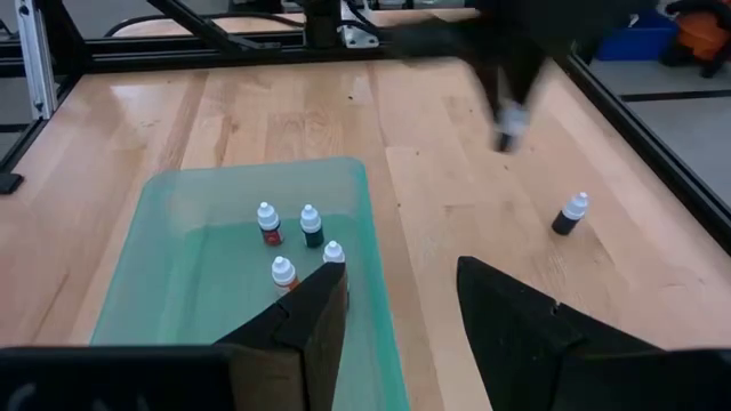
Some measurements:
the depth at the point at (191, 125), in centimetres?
The point at (191, 125) sits about 46.5 cm away.
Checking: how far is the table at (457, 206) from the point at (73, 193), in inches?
The distance is about 16.0 in.
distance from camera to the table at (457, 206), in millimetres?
The table at (457, 206) sits about 383 mm away.
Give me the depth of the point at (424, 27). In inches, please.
The point at (424, 27) sits about 9.4 in away.
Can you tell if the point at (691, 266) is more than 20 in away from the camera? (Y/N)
N.
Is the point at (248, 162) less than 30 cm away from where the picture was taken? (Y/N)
N.
